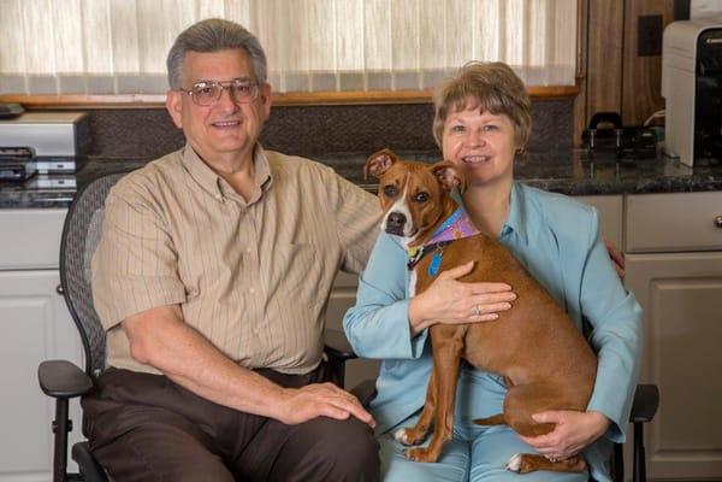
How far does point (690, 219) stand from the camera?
3172 millimetres

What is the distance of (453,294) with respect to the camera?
7.16 feet

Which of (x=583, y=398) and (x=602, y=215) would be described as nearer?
(x=583, y=398)

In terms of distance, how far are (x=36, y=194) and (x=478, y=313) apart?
134cm

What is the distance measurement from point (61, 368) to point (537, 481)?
0.93m

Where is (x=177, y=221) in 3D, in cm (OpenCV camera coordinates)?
(-36, -4, 238)

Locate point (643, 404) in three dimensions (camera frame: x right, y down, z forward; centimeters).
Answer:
(52, 30, 225)

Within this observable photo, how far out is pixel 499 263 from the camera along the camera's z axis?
7.32 ft

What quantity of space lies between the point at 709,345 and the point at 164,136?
166cm

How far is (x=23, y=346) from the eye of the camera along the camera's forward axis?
3.14m

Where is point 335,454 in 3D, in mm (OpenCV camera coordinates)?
(-45, 374, 2152)

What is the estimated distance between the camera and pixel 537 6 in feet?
11.8

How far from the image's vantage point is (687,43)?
3295 millimetres

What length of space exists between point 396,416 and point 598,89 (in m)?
1.70

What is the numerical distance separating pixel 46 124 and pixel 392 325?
1.45 metres

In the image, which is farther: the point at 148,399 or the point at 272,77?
the point at 272,77

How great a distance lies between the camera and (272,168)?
2551 millimetres

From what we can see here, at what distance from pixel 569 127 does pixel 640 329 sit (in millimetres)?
1542

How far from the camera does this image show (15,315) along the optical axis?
10.2 feet

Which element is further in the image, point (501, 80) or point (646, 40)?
point (646, 40)

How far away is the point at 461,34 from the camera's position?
3.59 metres
